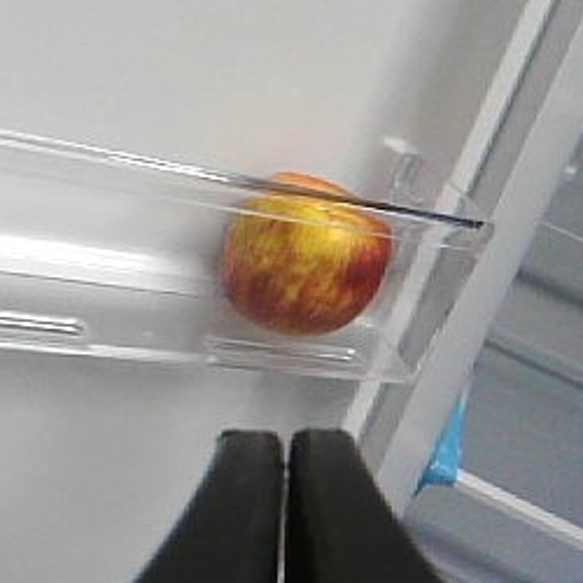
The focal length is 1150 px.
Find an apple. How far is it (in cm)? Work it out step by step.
Location: (304, 257)
Opposite edges: (236, 214), (370, 304)
Span in the image = sqrt((370 - 236)**2 + (304 - 214)**2) = 161 px
Physical span ~ 7.1 cm
Distance from the camera = focal length * physical span / span in the image = 1150 * 7.1 / 161 = 50.7 cm
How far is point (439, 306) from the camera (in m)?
0.53
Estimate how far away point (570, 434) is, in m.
1.25
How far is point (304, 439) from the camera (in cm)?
11.1
